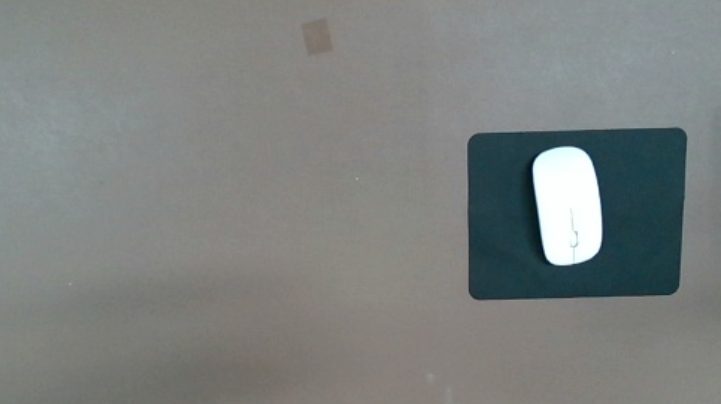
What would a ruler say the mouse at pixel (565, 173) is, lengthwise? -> Around 11.1 centimetres, longest side.
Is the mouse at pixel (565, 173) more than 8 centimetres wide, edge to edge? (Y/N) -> N
